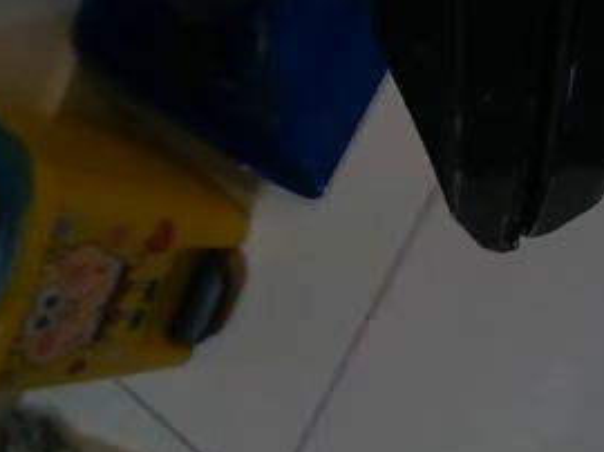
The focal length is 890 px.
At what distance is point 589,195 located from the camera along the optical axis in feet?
0.281

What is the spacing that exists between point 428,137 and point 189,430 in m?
0.928

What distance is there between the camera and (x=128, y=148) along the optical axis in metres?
0.968

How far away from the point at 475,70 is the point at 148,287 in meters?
0.848

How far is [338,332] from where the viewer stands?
2.799ft

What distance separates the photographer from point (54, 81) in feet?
3.557

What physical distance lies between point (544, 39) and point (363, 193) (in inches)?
29.92

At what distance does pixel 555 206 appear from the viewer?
88 mm

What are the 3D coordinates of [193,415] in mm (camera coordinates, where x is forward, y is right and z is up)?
(967, -115, -204)

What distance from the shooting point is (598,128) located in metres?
0.077

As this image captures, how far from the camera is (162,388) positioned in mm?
993

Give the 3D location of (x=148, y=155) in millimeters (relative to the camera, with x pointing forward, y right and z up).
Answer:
(974, -155, 71)

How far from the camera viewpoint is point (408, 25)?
0.074 m

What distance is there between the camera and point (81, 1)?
1.042m

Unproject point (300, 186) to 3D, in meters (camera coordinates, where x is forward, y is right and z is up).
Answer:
(0.884, 0.001, 0.037)

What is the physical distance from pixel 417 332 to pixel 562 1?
30.01 inches

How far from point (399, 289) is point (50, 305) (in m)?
0.312
